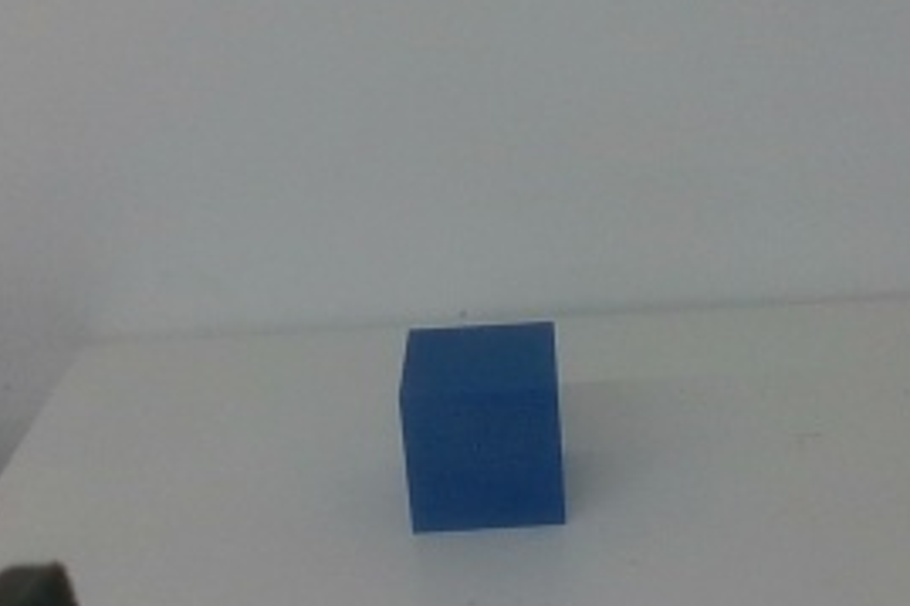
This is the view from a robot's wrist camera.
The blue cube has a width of 0.050m.
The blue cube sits 0.493m from the camera.
